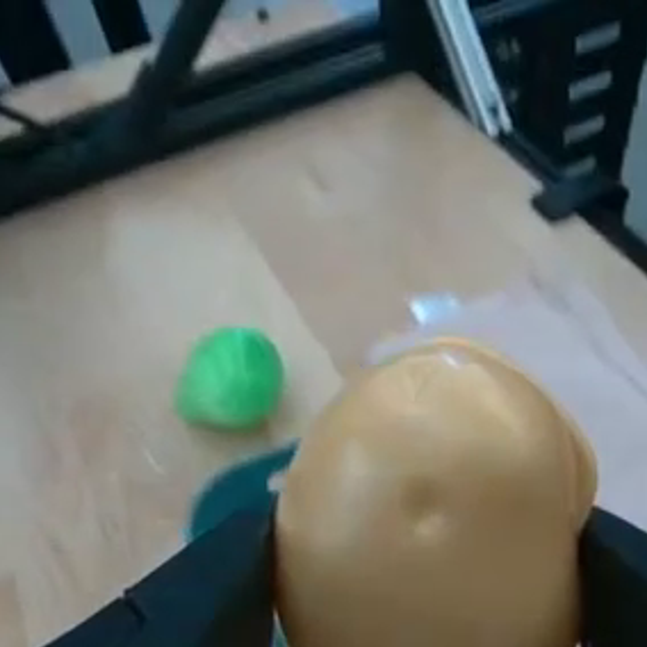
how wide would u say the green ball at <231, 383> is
~2.0 inches.
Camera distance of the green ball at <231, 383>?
~14.1 inches.
